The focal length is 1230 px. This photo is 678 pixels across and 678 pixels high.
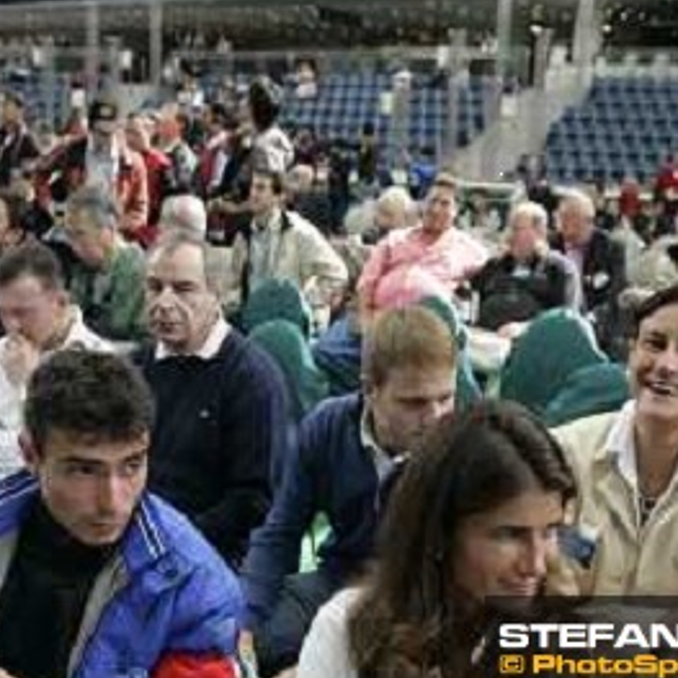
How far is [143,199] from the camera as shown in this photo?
7.53 feet

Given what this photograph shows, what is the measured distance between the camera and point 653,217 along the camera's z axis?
1909 millimetres

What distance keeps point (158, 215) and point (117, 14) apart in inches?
28.9

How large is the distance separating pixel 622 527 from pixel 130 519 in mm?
601

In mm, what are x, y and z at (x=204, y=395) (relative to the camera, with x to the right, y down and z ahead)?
(-233, 99, 2142)

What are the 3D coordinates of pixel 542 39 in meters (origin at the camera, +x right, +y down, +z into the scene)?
(0.25, -0.36, 1.55)

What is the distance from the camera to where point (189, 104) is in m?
2.06

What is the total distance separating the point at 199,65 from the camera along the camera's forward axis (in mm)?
1828

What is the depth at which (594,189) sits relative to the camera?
1.85m

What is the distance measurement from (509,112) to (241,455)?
0.76m

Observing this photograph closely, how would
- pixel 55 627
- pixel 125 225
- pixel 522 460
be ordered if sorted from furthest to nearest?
1. pixel 125 225
2. pixel 55 627
3. pixel 522 460

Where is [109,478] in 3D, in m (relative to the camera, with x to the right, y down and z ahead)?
(-0.28, 0.17, 1.47)

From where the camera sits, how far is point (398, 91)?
1.72m

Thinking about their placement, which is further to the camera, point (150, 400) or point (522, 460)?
point (150, 400)

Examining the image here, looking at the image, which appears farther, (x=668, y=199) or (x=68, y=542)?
(x=668, y=199)

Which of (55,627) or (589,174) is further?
(589,174)

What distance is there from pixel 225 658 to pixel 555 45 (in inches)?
34.0

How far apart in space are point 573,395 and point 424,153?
0.45 metres

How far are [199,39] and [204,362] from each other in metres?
0.63

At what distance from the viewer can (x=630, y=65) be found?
5.18 ft

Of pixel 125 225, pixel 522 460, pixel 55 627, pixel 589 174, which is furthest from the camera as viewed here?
pixel 125 225

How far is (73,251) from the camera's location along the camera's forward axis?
2358 millimetres

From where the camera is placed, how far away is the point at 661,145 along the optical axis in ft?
5.96
